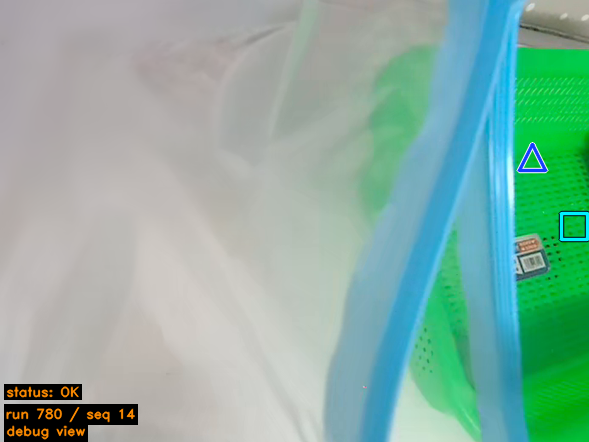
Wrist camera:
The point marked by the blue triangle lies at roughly 51.5 centimetres from the camera.
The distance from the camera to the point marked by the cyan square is 50.7 centimetres.
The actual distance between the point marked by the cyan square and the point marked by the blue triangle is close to 7.2 centimetres.
